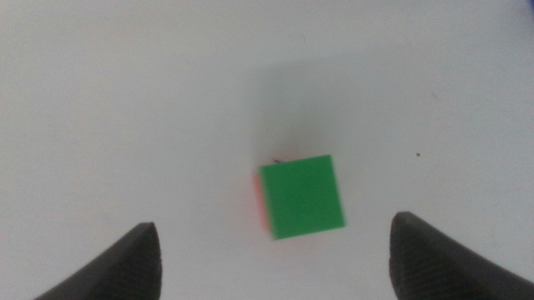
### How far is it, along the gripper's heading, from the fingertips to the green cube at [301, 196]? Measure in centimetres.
11 cm

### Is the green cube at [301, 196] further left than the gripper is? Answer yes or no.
No

